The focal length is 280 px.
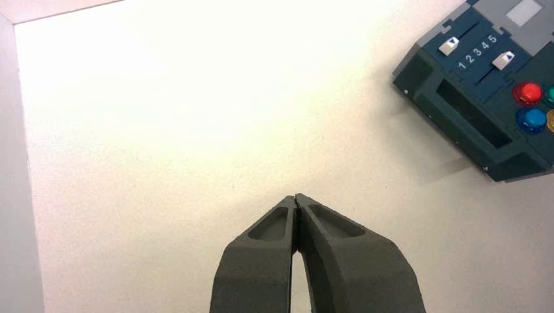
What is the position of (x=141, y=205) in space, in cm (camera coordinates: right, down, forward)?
(-17.7, 6.1, 37.0)

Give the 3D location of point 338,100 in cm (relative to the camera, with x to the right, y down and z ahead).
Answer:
(9.1, -8.7, 41.7)

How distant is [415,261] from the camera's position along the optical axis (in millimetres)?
362

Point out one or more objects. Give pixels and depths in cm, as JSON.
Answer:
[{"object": "box", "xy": [470, 117], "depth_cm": 34.0}]

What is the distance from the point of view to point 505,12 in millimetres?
363

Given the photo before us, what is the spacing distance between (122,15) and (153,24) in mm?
53

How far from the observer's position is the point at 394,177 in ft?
1.28

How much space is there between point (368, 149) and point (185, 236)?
273 mm

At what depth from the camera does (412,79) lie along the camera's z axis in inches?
14.85

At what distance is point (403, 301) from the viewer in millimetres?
69

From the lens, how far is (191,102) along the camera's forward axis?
41.0cm

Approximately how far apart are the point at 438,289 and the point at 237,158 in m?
0.31

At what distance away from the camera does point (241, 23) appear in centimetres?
44.7

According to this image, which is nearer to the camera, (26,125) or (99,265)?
(99,265)

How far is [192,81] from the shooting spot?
418 mm

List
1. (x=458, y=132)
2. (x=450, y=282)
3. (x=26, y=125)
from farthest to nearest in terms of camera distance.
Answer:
(x=26, y=125) → (x=450, y=282) → (x=458, y=132)

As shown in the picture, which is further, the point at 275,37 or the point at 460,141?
the point at 275,37

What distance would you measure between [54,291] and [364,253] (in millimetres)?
417
